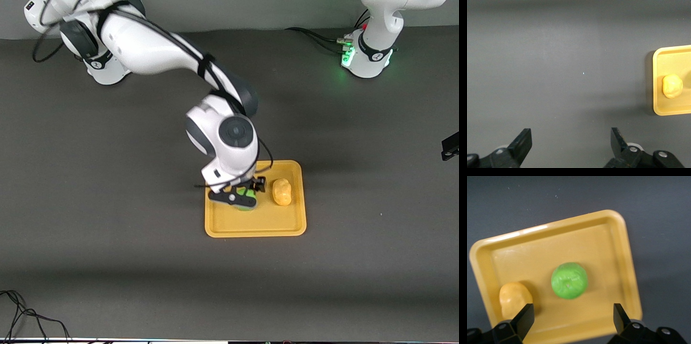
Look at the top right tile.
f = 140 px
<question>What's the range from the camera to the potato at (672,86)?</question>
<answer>Depth: 503 mm.</answer>
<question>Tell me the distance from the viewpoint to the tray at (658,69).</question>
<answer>533 mm, roughly.</answer>
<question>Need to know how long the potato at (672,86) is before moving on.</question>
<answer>It measures roughly 94 mm.</answer>
